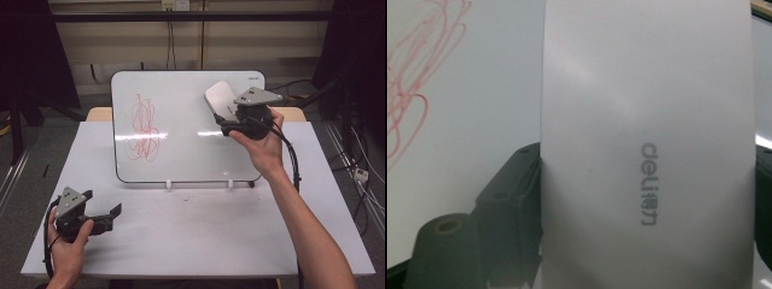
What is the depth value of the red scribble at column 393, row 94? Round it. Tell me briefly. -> 25 centimetres, roughly.
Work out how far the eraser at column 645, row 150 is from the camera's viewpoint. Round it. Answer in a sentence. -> The camera is 8 centimetres from the eraser at column 645, row 150.
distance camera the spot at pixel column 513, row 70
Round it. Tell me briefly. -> 21 centimetres or so.
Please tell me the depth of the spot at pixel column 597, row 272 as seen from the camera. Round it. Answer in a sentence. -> Its depth is about 8 centimetres.
